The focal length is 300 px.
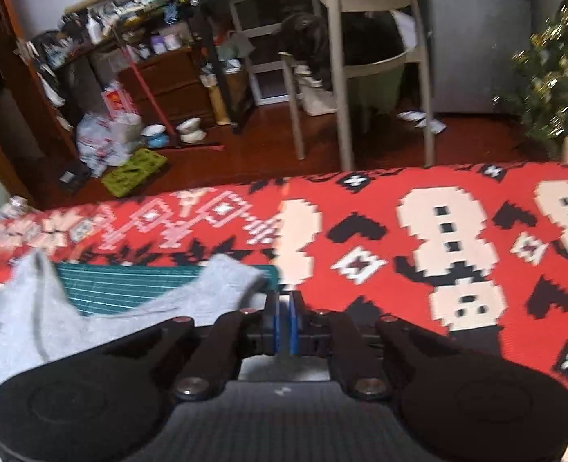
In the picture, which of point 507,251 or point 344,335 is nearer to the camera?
point 344,335

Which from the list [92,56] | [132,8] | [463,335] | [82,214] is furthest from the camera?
[92,56]

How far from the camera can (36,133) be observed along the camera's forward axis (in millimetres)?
1935

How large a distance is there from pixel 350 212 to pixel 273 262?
69mm

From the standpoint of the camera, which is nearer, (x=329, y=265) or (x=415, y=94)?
(x=329, y=265)

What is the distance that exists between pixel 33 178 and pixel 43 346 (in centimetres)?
257.5

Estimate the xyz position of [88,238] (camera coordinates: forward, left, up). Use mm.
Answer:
(281, 212, -10)

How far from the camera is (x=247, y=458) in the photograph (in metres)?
0.04

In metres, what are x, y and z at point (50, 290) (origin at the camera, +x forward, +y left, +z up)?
(0.216, 0.215, -0.056)

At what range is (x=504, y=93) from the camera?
985mm

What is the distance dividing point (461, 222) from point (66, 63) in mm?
2221

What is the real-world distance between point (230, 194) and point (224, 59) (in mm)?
1297

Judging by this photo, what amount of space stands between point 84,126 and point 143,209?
1869mm

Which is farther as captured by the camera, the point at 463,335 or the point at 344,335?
the point at 463,335

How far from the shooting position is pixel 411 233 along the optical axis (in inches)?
7.79

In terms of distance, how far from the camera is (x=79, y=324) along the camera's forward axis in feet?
0.60

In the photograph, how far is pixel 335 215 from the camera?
22.7 cm

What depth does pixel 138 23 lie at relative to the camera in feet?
3.71

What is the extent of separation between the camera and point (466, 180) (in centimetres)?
21.9

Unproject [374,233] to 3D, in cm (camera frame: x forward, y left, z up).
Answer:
(20.6, -6.3, -0.2)

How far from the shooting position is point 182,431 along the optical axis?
0.144 feet

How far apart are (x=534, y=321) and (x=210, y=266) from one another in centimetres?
20.5

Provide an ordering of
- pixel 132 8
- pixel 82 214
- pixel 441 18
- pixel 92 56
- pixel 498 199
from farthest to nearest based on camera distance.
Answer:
pixel 92 56 > pixel 132 8 > pixel 441 18 > pixel 82 214 > pixel 498 199
